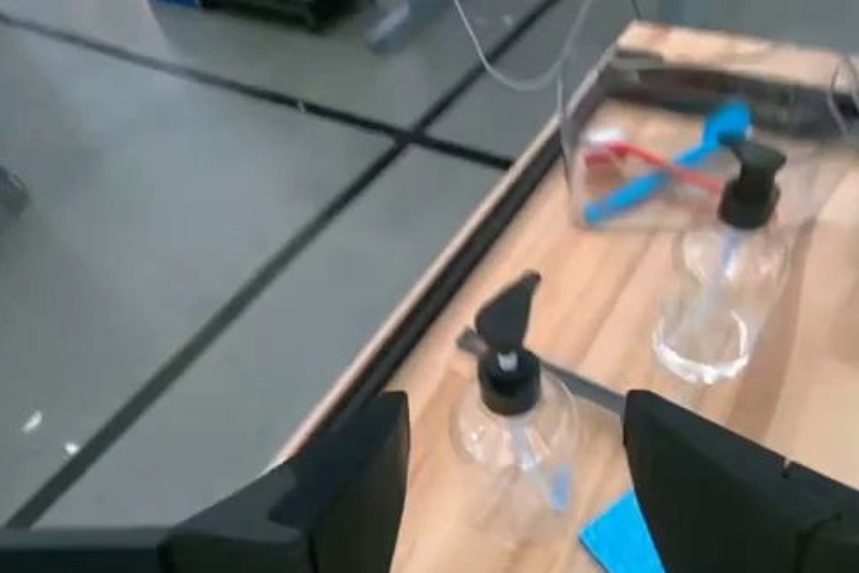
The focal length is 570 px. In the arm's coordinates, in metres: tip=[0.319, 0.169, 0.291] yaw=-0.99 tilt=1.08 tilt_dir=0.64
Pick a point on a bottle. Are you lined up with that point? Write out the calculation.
Bottle: pixel (733, 253)
Where the gripper would land if lowered vertically: below the picture
Error right in the picture ≈ 0.134 m
Error up in the picture ≈ 0.205 m
Picture right, in the arm's axes = (cos(yaw), sin(yaw)) = (cos(-0.99), sin(-0.99)) = (0.549, -0.836)
Picture up, in the arm's axes = (-sin(yaw), cos(yaw)) = (0.836, 0.549)
Move = error right * picture right + error up * picture up = 0.134 * (0.549, -0.836) + 0.205 * (0.836, 0.549) = (0.245, 0.001) m
Target = tip + move = (0.319, 0.169) + (0.245, 0.001) = (0.564, 0.170) m
Length of the move = sqrt(0.245^2 + 0.001^2) = 0.245 m
Lined up (within 0.02 m)? 0.245 >= 0.02, so no
